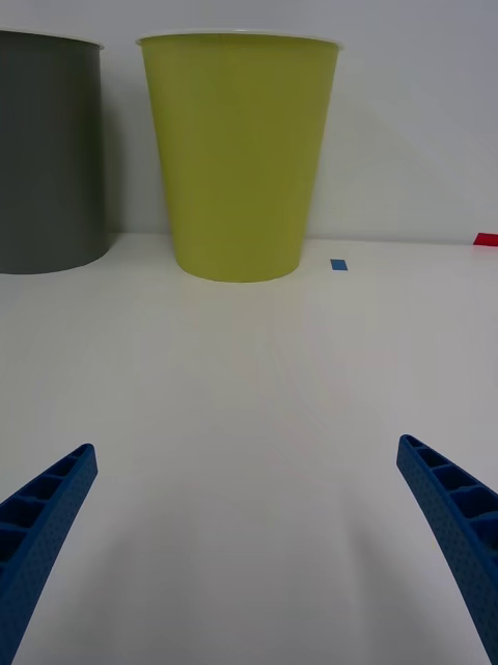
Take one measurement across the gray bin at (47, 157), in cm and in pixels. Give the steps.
Actual span ≈ 22.9 cm
Edges: (56, 37), (56, 270)
Span in pixels = 270 - 37 = 233 px
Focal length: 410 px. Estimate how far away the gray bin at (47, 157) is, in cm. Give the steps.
Distance = focal length × actual span / span in pixels = 410 × 22.9 / 233 = 40.3 cm
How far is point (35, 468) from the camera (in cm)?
22.8
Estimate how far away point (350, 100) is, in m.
0.511
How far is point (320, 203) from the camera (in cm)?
58.2
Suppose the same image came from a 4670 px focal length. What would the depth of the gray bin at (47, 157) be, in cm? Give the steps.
Distance = focal length × actual span / span in pixels = 4670 × 22.9 / 233 = 459.0 cm
